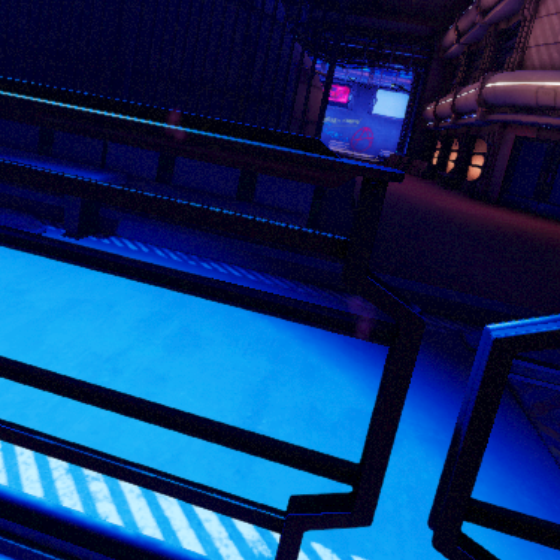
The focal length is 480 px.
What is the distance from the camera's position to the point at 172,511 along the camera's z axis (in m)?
1.88

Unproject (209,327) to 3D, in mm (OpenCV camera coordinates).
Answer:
(-492, 305, 3352)

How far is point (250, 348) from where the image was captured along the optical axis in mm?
3196

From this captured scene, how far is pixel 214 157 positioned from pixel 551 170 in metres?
18.3

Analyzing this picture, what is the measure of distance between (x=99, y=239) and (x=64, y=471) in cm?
312

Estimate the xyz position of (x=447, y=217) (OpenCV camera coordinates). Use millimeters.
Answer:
(3825, -1516, 11128)

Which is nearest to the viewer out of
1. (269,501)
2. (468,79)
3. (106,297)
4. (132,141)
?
(132,141)

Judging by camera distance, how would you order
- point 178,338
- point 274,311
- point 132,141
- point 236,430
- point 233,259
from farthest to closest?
point 233,259
point 178,338
point 236,430
point 274,311
point 132,141

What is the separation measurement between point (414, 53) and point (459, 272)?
33.0 metres

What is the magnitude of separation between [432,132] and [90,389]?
33.8 m

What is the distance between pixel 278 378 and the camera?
9.59ft

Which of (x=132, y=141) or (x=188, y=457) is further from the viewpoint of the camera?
(x=188, y=457)

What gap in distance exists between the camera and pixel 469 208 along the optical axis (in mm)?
14321

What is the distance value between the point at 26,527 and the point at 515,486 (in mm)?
2123

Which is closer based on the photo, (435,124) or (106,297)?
(106,297)

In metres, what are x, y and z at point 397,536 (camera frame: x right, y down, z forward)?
(0.44, 0.95, 2.02)

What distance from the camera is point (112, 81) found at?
5.31m

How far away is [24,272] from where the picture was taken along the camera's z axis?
140 inches

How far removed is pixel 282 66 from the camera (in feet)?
28.3

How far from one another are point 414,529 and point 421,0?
1236 inches

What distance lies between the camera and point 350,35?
34.3 m

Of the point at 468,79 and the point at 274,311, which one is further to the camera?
the point at 468,79

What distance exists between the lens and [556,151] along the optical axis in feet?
53.1
